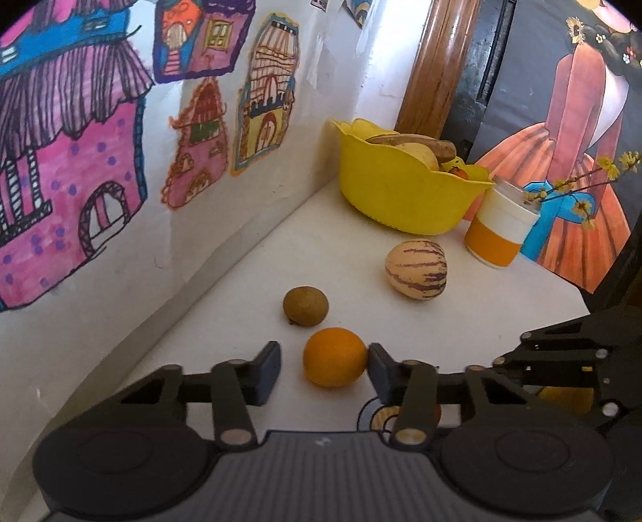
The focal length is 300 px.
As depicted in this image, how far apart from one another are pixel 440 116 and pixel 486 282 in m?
0.272

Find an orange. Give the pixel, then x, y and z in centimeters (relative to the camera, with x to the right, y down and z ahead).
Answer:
[335, 356], at (0.6, 4.0, 14.8)

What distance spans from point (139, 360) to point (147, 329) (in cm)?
1.9

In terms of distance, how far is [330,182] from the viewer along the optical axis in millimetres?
419

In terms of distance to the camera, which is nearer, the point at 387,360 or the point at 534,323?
the point at 387,360

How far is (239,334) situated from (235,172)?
0.096 metres

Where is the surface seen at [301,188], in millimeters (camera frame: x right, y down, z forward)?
(-24, -98, 314)

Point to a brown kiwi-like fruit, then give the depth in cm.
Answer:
(305,306), 18.4 cm

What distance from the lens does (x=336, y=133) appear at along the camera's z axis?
35.8 cm

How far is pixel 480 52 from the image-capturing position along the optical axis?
0.448 metres

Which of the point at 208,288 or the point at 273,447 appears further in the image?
the point at 208,288

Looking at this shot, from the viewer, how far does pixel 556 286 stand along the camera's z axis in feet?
1.229

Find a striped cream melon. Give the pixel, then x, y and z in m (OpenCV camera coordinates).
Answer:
(416, 269), at (0.073, -0.007, 0.225)

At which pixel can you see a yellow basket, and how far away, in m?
[395,193], 0.294 m

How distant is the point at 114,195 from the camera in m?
0.083

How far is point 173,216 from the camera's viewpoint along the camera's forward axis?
11.9cm

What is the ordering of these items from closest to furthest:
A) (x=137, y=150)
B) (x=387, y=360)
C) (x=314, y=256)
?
(x=137, y=150) < (x=387, y=360) < (x=314, y=256)

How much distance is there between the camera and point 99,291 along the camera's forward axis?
3.55 inches

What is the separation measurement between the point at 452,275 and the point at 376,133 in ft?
0.785

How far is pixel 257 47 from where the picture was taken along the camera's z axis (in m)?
0.120

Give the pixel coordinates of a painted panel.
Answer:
[570, 161]

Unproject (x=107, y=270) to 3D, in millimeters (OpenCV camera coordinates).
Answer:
(-82, -3, 92)

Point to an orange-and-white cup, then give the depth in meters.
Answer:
(498, 231), 0.324 meters
